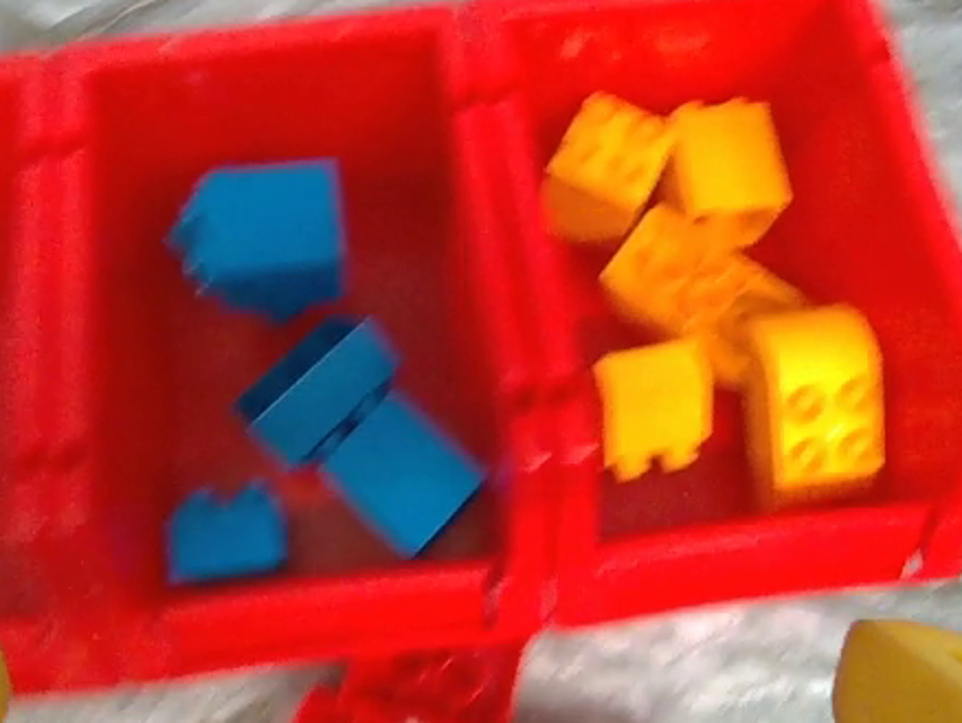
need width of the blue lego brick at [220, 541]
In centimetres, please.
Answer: ~2.1 cm.
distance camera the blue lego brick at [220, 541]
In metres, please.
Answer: ~0.246 m.
